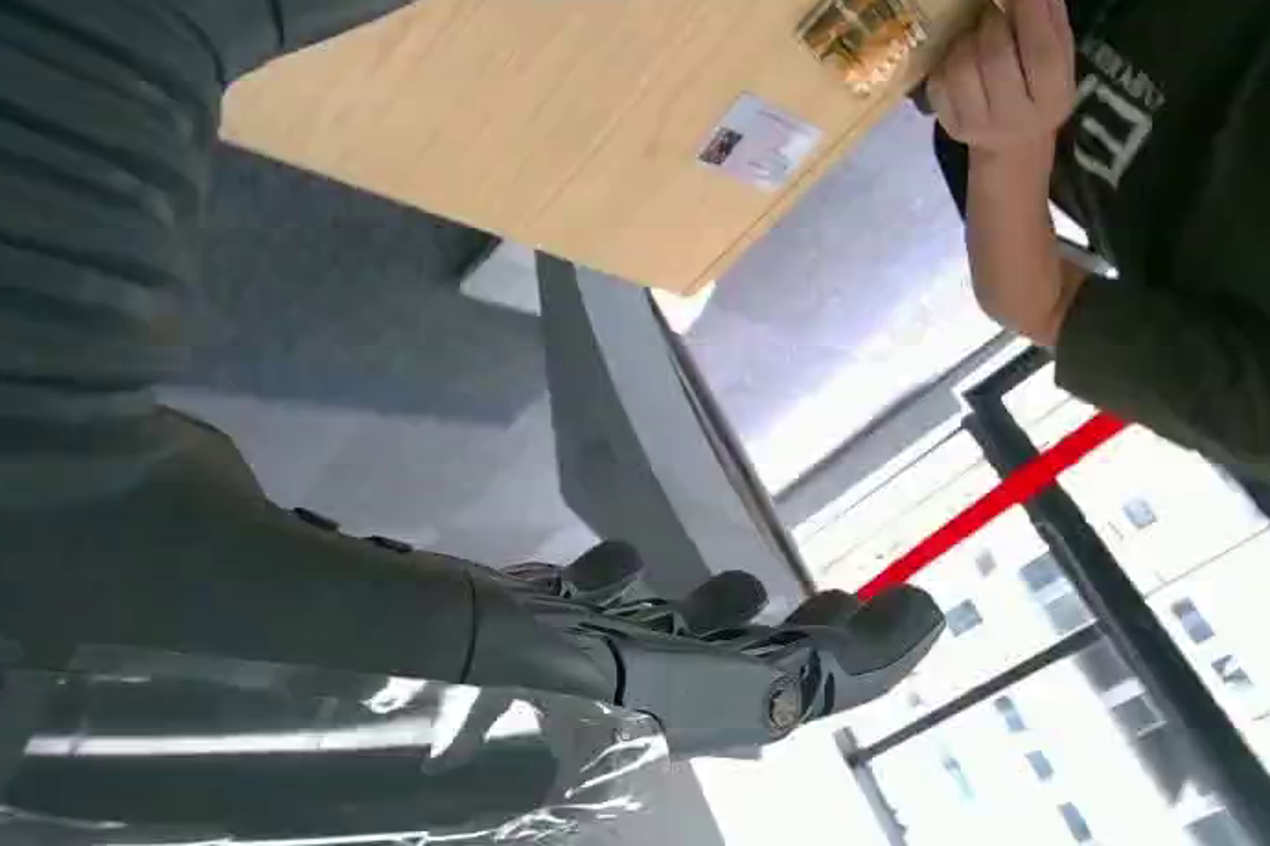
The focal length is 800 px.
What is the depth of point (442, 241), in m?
1.532
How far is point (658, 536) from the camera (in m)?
1.256
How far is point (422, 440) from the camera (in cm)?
206.4
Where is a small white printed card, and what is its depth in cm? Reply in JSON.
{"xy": [757, 142], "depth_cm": 50.9}
